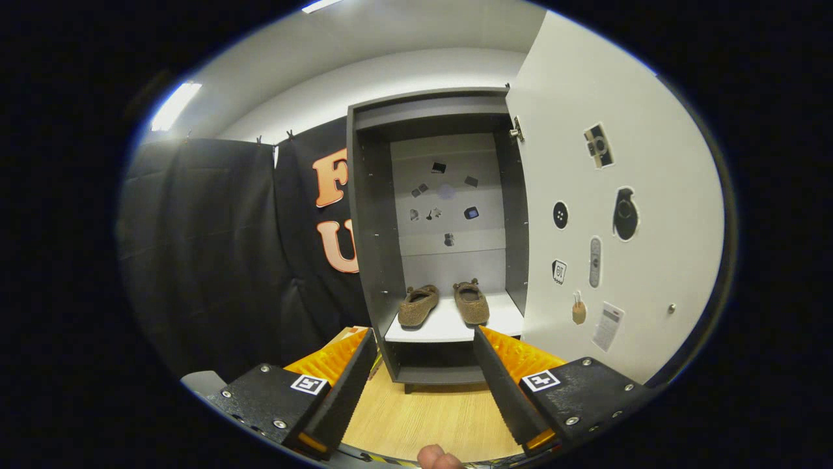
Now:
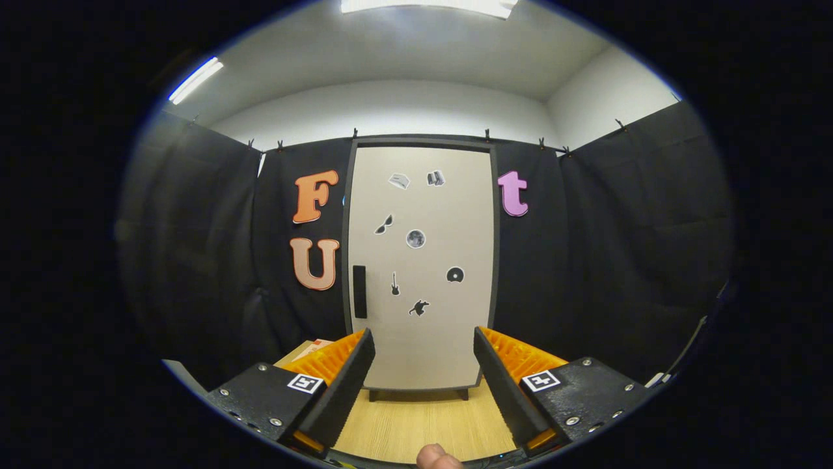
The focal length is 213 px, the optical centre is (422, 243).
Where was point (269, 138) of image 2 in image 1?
[279, 130]
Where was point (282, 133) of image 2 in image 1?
[292, 123]
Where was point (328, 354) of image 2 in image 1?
on the gripper
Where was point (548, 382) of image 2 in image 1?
on the gripper
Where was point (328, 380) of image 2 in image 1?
on the gripper
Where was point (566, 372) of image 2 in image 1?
on the gripper
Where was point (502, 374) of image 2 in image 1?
on the gripper
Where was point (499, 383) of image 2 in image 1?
on the gripper
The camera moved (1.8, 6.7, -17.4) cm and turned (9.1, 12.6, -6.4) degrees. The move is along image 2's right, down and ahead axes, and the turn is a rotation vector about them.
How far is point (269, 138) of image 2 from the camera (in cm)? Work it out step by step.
In image 1: (279, 130)
Lens distortion: too large to triangulate
Depth by eye ≈ 113.9 cm
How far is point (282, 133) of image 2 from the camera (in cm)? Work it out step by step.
In image 1: (292, 123)
Lens distortion: too large to triangulate
Depth by eye ≈ 115.1 cm
